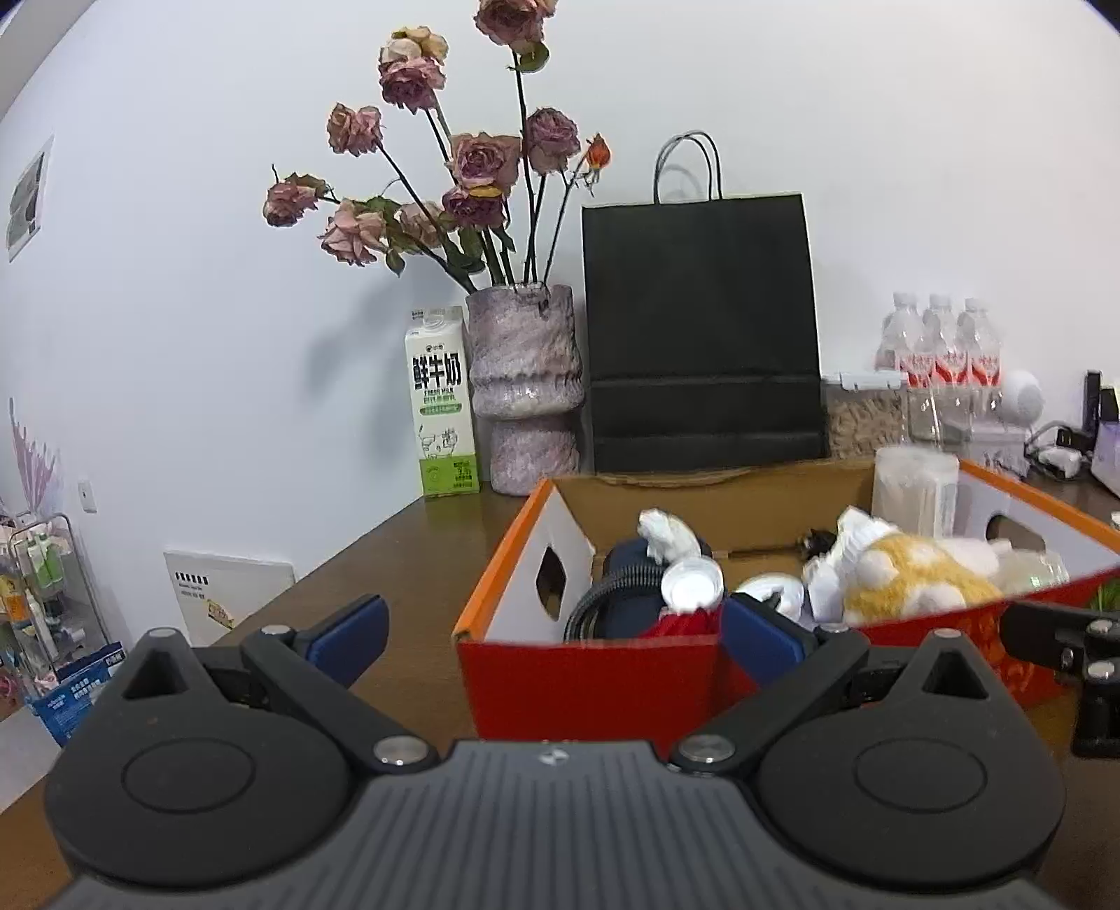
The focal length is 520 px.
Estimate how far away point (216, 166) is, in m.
0.726
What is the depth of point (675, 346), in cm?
55.3
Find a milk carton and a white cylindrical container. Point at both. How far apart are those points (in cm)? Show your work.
Milk carton: at (442, 406), depth: about 63.5 cm
White cylindrical container: at (914, 490), depth: about 29.5 cm
Gap across the image: about 39.5 cm
Depth gap = 63.5 - 29.5 = 34.0 cm
Distance = sqrt(gap across the image^2 + depth gap^2) = sqrt(39.5^2 + 34.0^2) = 52.1 cm
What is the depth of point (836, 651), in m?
0.084
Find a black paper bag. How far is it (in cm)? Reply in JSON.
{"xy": [701, 336], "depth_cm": 54.4}
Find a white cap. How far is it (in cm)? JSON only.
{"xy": [694, 581], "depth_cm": 24.6}
